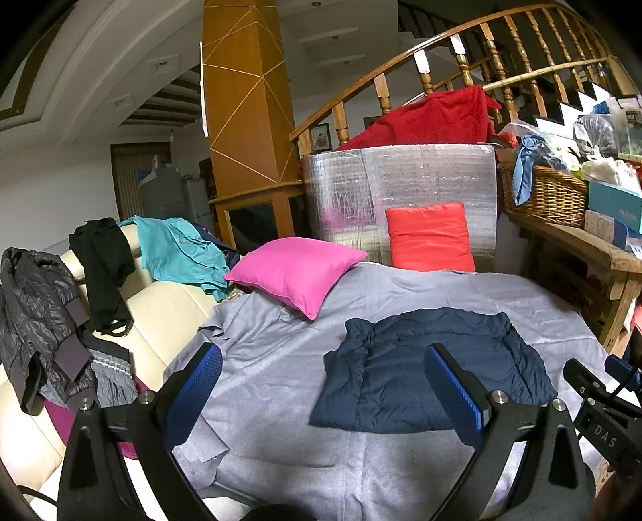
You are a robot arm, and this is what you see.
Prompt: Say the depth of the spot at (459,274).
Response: Approx. 906 millimeters

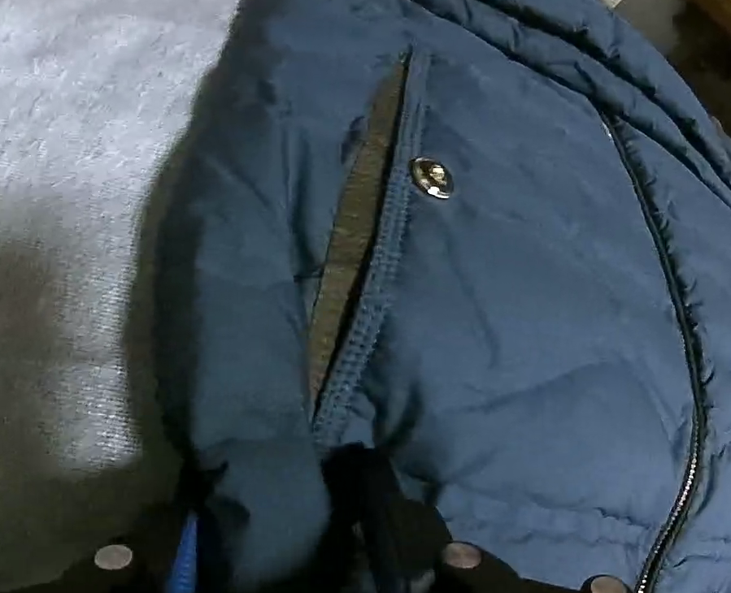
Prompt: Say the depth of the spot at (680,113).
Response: Approx. 319 millimeters

